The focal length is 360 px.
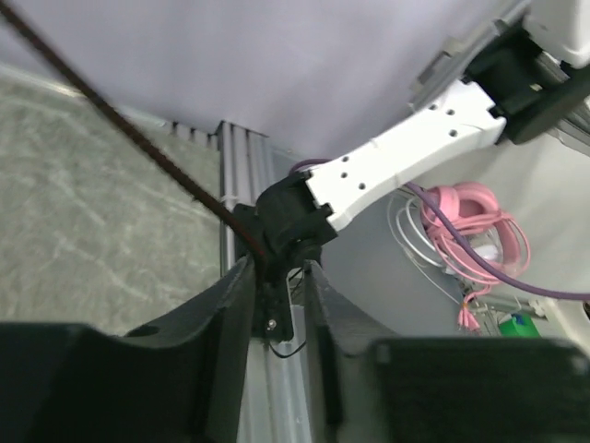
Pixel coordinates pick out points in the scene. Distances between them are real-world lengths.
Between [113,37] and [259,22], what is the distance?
20.5 centimetres

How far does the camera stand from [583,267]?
1454 mm

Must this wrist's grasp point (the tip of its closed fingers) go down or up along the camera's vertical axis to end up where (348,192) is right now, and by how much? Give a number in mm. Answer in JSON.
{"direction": "up", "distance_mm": 49}

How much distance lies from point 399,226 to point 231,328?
66.7cm

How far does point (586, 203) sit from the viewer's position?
1.15 metres

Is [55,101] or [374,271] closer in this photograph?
[55,101]

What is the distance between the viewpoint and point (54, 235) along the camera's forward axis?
0.37 meters

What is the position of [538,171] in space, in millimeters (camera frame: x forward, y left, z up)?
(1013, -695, 149)

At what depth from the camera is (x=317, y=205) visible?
1.222 ft

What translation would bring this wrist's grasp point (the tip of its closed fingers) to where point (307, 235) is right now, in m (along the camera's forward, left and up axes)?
(0.224, -0.020, 0.005)

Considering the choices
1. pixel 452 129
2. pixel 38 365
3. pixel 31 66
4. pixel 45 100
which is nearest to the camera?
pixel 38 365

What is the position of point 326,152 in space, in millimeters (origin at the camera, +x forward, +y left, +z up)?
(736, -67, 145)

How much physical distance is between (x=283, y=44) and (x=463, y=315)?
56.4 cm

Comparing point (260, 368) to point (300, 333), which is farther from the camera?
point (300, 333)

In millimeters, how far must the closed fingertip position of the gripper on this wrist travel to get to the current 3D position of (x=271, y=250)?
260

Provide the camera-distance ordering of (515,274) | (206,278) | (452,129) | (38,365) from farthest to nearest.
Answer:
(515,274) > (206,278) > (452,129) > (38,365)

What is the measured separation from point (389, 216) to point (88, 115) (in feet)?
1.83

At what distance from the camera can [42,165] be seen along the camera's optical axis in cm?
40.6

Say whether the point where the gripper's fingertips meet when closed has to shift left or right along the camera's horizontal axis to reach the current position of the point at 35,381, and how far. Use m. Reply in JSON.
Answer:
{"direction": "left", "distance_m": 0.016}

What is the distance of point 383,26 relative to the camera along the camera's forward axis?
554 mm

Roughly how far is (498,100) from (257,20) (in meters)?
0.35

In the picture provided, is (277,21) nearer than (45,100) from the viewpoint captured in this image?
No

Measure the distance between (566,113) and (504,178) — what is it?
0.75 metres

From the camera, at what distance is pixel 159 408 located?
0.06 metres

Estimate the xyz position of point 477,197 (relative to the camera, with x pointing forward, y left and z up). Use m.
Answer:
(0.692, -0.353, 0.052)

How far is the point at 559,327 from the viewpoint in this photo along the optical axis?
0.79 meters

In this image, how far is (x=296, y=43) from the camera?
550 millimetres
